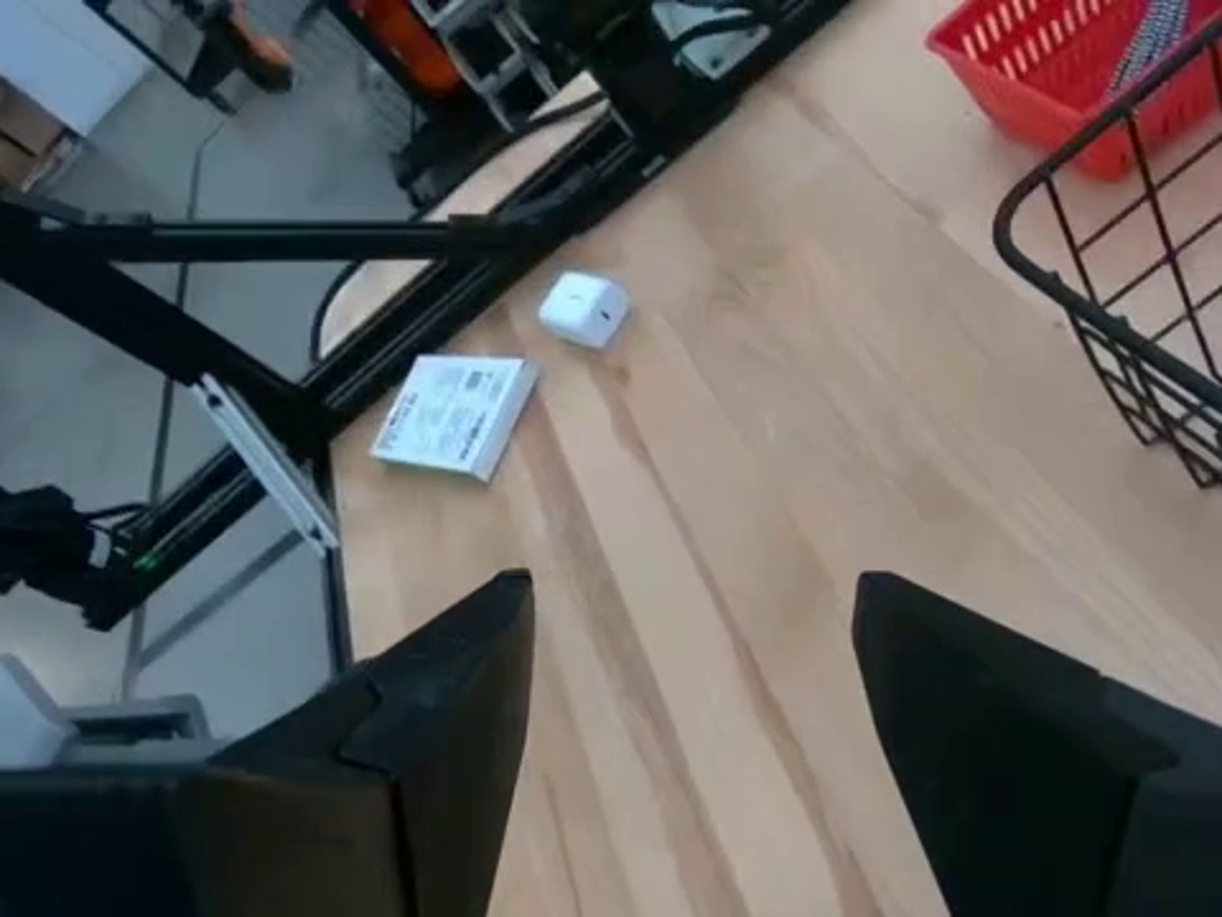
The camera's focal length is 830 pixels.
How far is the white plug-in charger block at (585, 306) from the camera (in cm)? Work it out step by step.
True size ≈ 4.0 cm
Edges: (570, 339), (599, 279)
Apparent size = √((599 - 570)² + (339 - 279)²) = 67 px
Distance from the camera = focal length × true size / apparent size = 830 × 4.0 / 67 = 49.6 cm
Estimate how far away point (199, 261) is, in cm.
52.7
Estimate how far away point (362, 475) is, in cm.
60.5
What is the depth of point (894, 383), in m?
0.387
